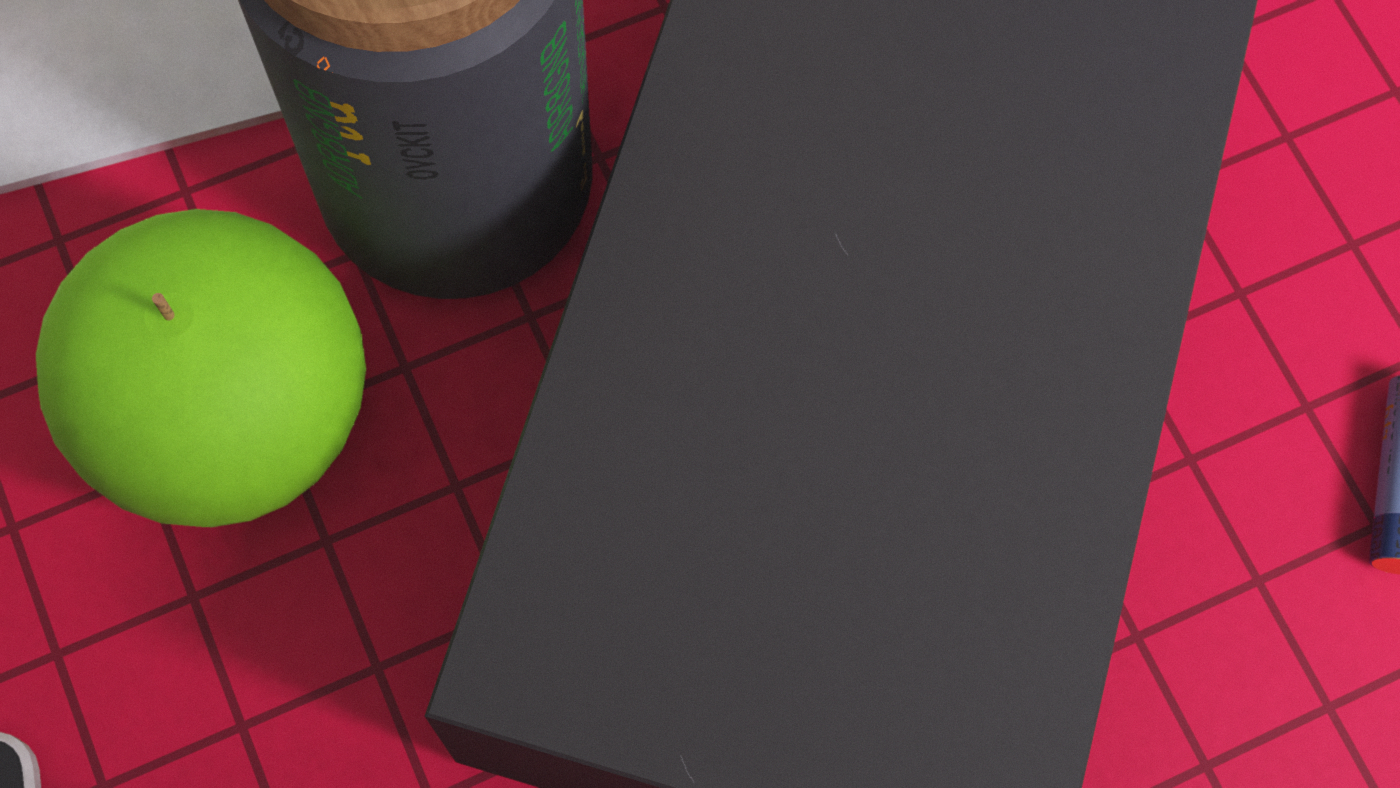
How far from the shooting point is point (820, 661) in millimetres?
395

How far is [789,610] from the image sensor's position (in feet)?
1.30

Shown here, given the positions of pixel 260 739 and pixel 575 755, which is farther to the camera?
pixel 260 739

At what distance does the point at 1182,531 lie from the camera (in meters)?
0.48

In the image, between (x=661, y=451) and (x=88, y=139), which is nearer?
(x=661, y=451)

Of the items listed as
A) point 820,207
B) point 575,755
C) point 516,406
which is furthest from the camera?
point 516,406

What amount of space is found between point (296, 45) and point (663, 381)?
106 millimetres

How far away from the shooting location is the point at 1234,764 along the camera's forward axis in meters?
0.46

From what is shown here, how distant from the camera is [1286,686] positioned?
46.7 cm

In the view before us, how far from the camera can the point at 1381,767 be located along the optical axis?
46.1 centimetres

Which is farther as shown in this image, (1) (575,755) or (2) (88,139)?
(2) (88,139)

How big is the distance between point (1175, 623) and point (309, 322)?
0.740 feet

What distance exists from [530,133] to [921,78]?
93 millimetres

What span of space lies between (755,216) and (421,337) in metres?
0.11

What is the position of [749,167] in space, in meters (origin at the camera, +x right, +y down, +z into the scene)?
(0.011, -0.052, 0.431)

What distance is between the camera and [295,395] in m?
0.42

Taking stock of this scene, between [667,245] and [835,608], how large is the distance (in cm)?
9.1

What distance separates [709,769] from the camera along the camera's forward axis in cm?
38.7

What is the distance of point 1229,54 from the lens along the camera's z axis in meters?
0.45

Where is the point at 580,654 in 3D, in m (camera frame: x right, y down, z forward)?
(-0.025, 0.055, 0.394)

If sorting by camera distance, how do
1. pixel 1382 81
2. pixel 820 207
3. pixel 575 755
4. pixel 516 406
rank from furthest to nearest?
pixel 1382 81
pixel 516 406
pixel 820 207
pixel 575 755

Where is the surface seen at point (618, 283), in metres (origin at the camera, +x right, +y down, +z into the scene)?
(-0.018, -0.025, 0.421)

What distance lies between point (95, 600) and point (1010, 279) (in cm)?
23.7
